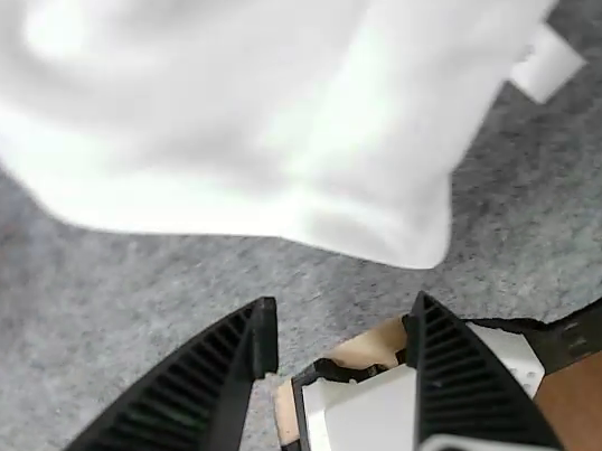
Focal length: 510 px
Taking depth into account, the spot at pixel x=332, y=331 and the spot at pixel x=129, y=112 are eleven centimetres apart.
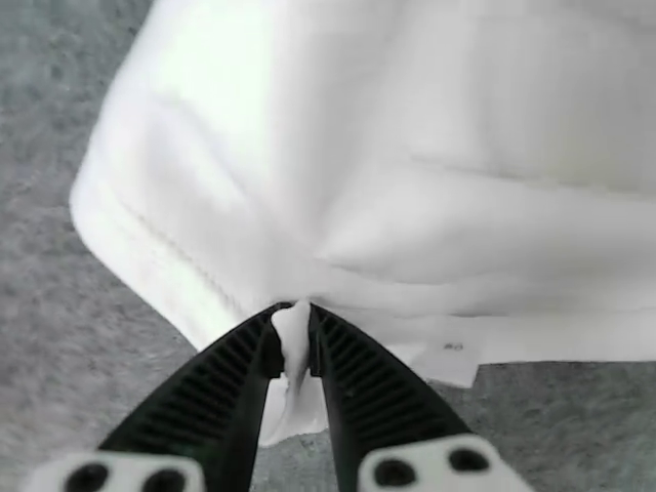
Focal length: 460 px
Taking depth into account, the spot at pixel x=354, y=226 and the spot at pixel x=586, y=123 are five centimetres apart.
